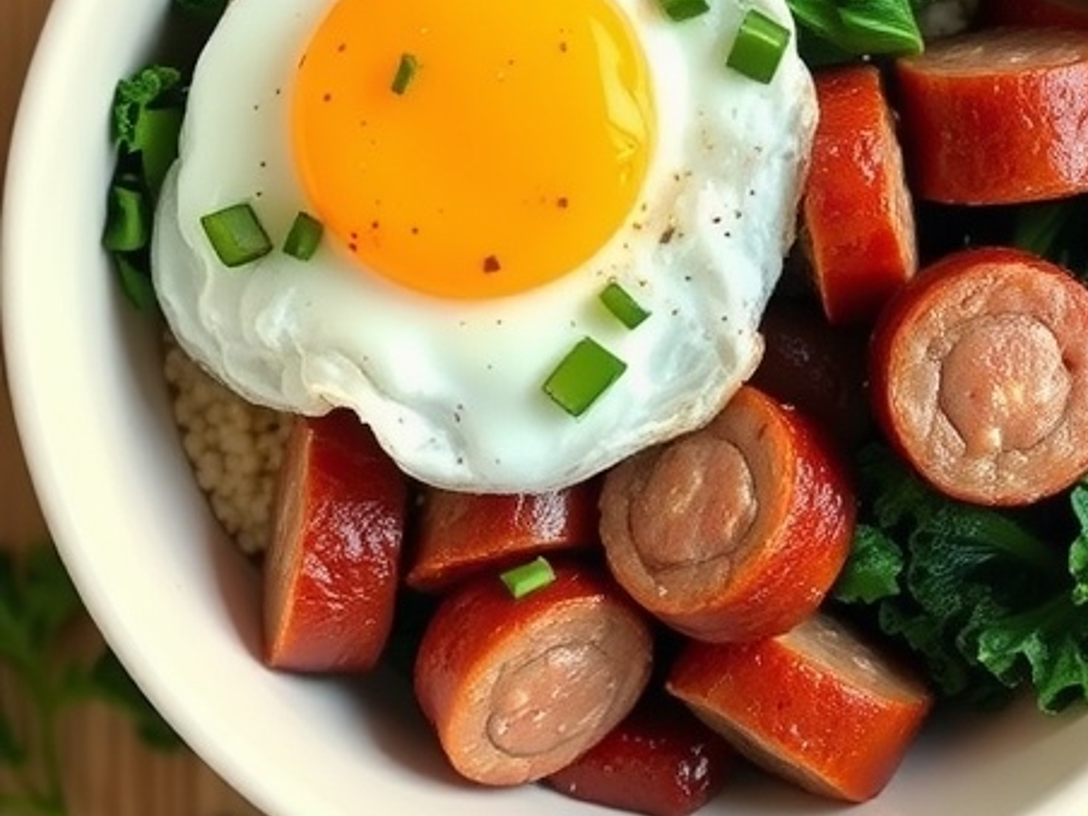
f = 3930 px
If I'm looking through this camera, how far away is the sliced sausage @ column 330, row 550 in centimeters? Approximately 52.4 cm
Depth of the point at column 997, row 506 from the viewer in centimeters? Approximately 51.9 cm
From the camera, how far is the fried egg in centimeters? Approximately 50.9 cm
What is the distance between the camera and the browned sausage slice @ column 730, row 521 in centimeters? Approximately 51.4 cm
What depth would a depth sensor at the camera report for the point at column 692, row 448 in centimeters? Approximately 52.2 cm
